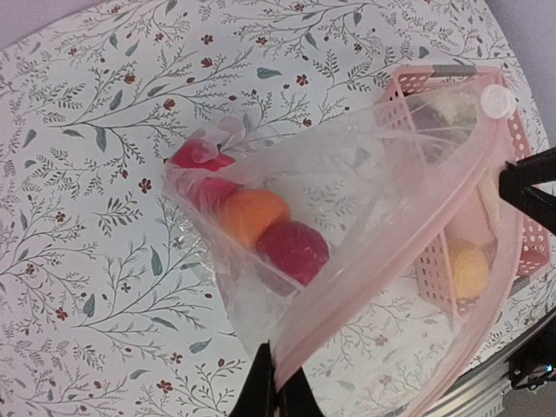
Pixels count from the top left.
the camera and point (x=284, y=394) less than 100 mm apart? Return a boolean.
true
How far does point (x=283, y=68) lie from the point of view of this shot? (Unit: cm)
The z-distance from the camera to point (x=283, y=68) is 35.9 cm.
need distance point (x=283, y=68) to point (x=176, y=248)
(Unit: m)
distance from point (x=283, y=68) to point (x=176, y=248) is roughly 0.261 m
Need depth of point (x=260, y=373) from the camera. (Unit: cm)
The camera sees point (x=260, y=373) at a depth of 7.3 cm.
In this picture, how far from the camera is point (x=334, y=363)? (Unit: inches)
Along the camera's viewing axis, point (x=334, y=363) is 12.9 in out.
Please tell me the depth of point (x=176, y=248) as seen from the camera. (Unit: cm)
The camera sees point (x=176, y=248) at a depth of 32.3 cm.
